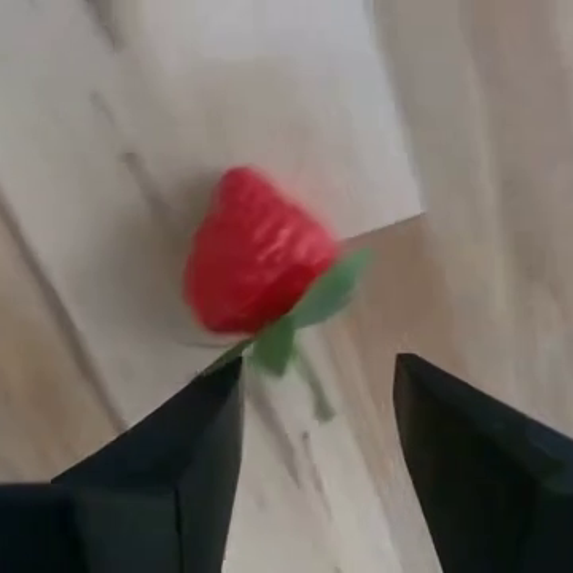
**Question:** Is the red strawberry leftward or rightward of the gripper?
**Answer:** left

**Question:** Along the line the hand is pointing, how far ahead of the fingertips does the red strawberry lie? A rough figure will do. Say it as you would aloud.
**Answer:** six millimetres

